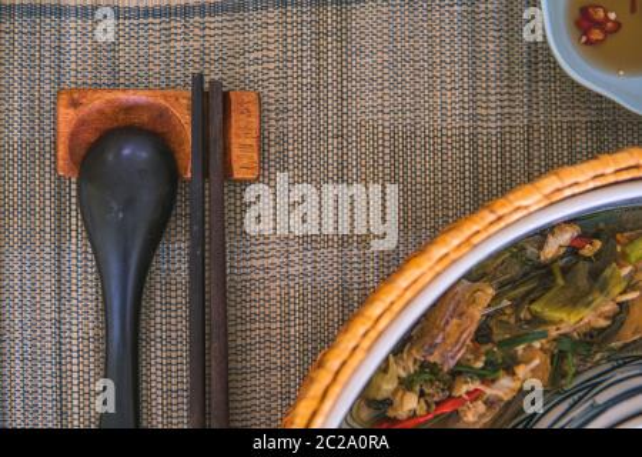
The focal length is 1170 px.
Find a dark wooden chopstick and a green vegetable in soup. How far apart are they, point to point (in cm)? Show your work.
Dark wooden chopstick: at (199, 260), depth ≈ 50.9 cm
Green vegetable in soup: at (579, 294), depth ≈ 49.7 cm
Offset in the image plane ≈ 16.4 cm
Depth offset = 50.9 - 49.7 = 1.2 cm
Total distance = sqrt(offset in the image plane^2 + depth offset^2) = sqrt(16.4^2 + 1.2^2) = 16.4 cm
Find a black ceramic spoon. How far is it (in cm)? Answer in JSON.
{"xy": [124, 244], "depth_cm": 51.3}
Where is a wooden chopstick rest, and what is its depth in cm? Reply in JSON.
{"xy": [157, 120], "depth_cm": 52.4}
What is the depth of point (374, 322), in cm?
45.8
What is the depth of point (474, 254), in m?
0.464
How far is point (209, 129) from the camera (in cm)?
51.5
